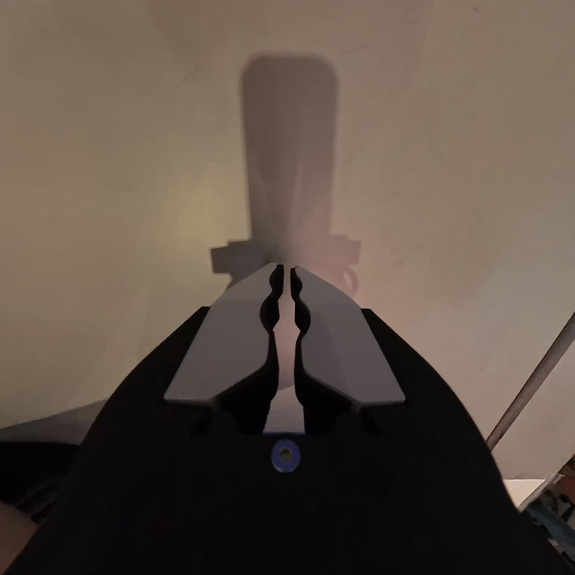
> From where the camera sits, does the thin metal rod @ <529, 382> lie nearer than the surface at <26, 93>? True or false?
False.
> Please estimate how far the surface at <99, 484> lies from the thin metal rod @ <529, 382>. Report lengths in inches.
14.1 in.
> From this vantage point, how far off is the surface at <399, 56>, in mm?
122 mm.
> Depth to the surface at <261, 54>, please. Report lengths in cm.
11.3 cm.
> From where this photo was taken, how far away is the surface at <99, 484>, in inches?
1.9 in.
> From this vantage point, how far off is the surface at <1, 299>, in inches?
5.4 in.
